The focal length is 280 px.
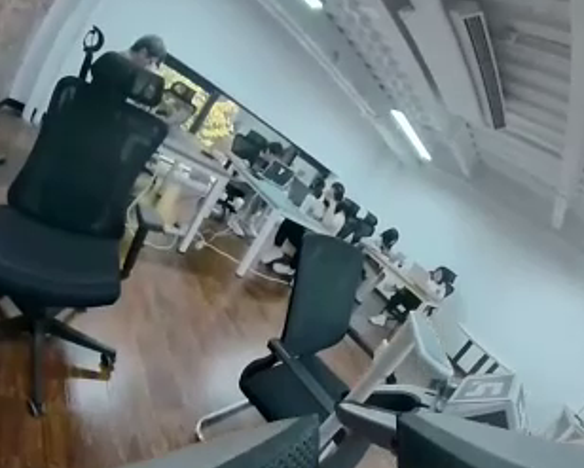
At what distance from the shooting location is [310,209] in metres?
2.791

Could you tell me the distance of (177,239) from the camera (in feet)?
8.290

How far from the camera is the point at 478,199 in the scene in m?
4.018

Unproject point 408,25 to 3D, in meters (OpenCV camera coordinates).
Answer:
(0.905, -1.831, 2.063)

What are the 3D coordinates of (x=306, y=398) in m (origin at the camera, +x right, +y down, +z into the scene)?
(0.034, 0.614, 0.965)

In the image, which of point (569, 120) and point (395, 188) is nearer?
point (569, 120)

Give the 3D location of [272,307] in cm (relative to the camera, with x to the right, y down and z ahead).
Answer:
(-18.4, 63.5, 244.2)

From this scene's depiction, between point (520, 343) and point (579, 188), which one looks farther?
point (520, 343)

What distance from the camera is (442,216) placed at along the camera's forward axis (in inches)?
171.89

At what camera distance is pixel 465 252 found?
3.942 meters

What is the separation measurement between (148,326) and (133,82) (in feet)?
3.939

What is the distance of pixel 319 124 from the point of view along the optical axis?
4.675 m

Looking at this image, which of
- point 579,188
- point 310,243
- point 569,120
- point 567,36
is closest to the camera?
point 310,243

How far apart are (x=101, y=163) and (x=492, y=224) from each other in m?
4.714

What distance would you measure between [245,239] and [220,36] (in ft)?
8.377

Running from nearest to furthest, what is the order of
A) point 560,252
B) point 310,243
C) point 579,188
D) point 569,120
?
point 310,243 → point 569,120 → point 579,188 → point 560,252

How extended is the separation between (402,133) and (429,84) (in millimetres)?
1876

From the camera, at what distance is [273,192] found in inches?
111.53

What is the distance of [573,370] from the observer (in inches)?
95.27

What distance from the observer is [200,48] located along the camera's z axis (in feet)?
10.742

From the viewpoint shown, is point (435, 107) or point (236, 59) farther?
point (236, 59)

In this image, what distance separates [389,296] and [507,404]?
14.034 feet

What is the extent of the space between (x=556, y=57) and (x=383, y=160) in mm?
3880
